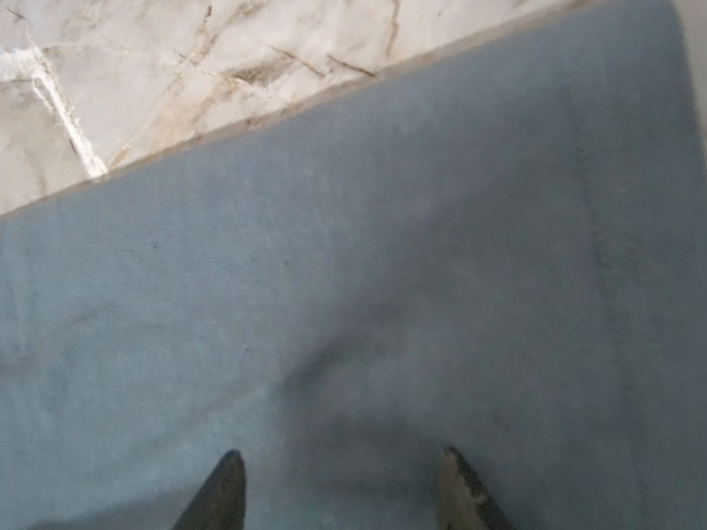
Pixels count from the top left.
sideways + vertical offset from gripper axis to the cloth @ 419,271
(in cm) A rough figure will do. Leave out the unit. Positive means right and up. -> (2, 3)
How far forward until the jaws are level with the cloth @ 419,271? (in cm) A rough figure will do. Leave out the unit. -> 3
